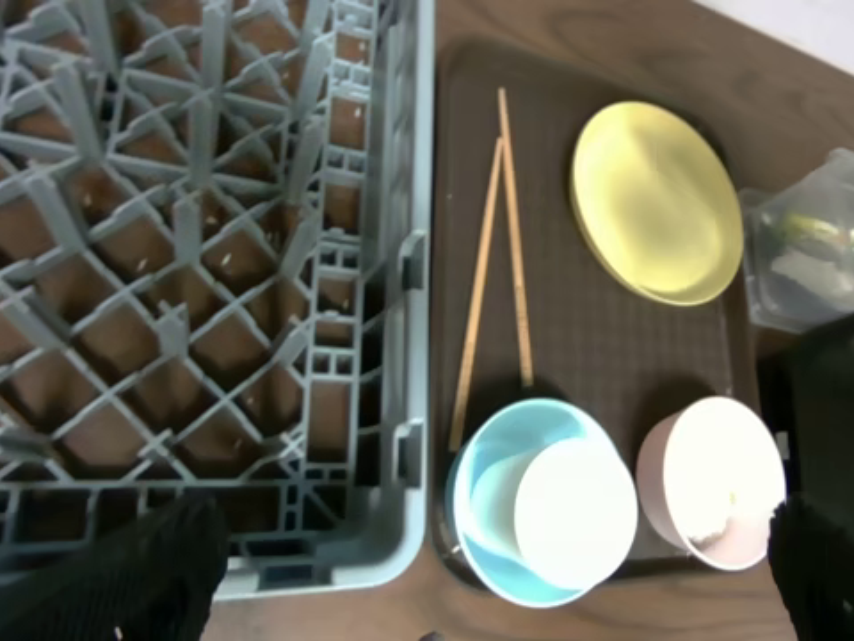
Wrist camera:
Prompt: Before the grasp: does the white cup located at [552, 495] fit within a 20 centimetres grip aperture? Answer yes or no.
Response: Yes

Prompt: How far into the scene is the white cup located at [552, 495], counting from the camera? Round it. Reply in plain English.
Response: Looks like 31 centimetres.

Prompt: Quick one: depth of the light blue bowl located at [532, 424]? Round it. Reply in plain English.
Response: 36 centimetres, roughly.

